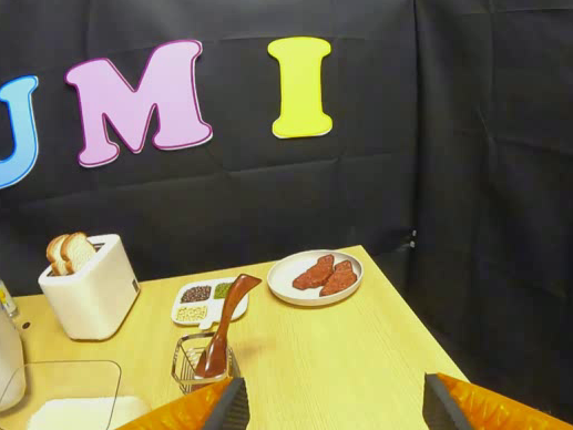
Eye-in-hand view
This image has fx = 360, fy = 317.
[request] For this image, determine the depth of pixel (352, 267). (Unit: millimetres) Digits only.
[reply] 737
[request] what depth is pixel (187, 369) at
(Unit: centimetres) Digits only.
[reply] 43.7
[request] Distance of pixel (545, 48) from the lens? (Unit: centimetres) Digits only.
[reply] 50.9
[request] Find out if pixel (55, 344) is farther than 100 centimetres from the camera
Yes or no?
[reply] No
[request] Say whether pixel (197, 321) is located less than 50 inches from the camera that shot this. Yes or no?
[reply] Yes
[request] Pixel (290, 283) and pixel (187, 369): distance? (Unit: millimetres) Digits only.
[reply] 348
